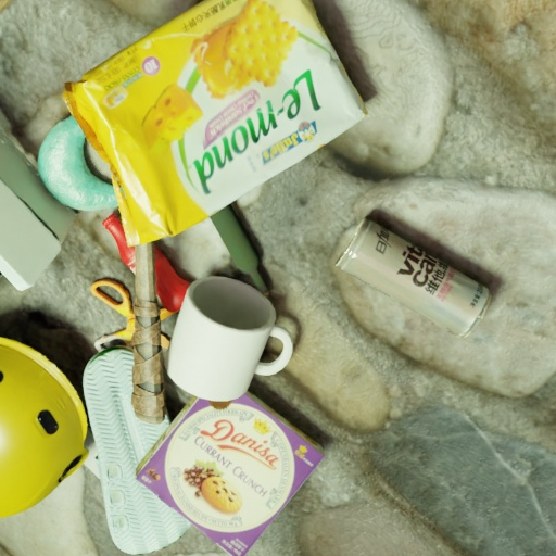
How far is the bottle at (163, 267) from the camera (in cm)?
102.8
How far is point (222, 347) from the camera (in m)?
0.960
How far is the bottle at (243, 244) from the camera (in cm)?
98.8
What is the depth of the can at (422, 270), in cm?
92.0
